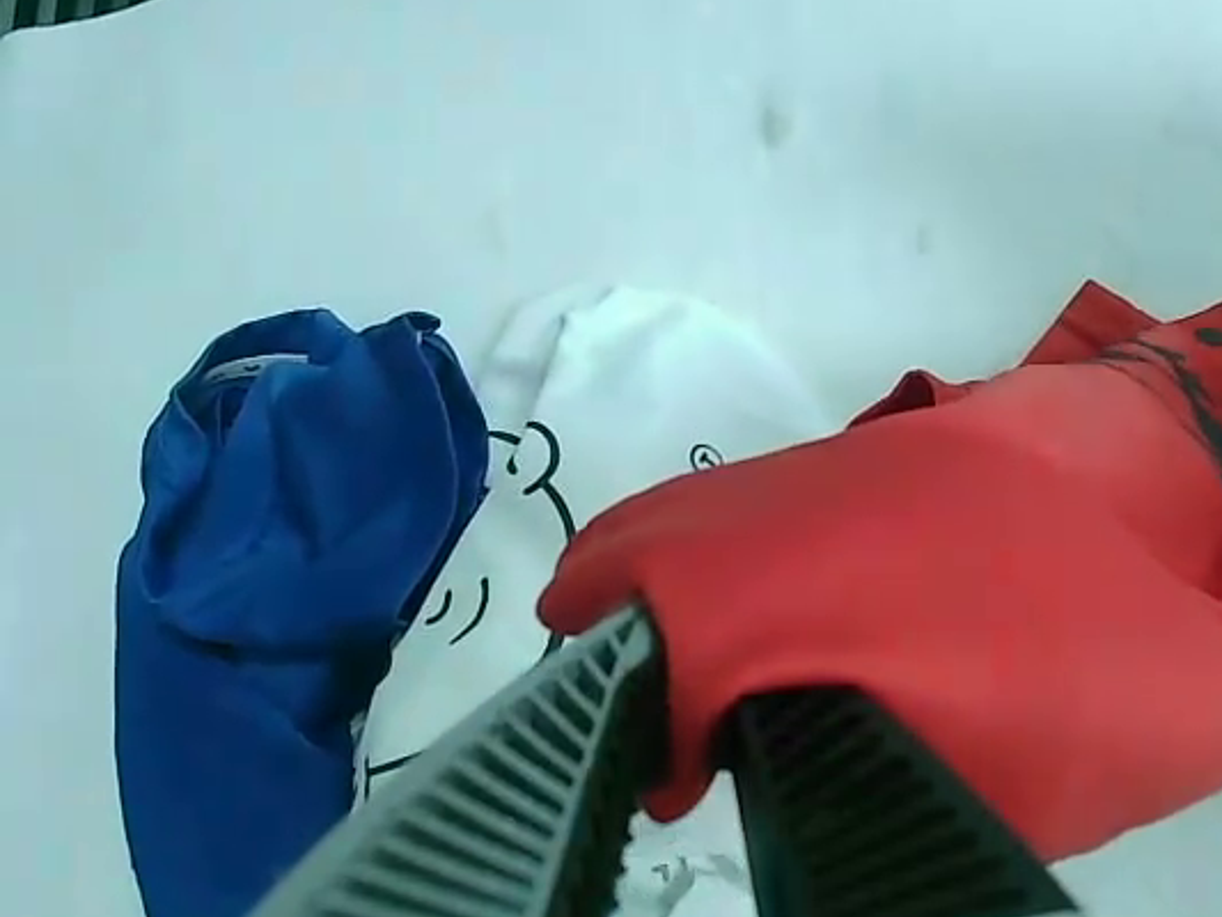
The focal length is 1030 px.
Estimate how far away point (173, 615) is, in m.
0.324
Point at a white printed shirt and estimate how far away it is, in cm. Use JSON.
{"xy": [622, 395], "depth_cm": 32.0}
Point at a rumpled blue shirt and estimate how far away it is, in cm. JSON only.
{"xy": [278, 578], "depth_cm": 33.0}
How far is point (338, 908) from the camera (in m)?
0.080
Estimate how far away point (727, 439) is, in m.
0.322
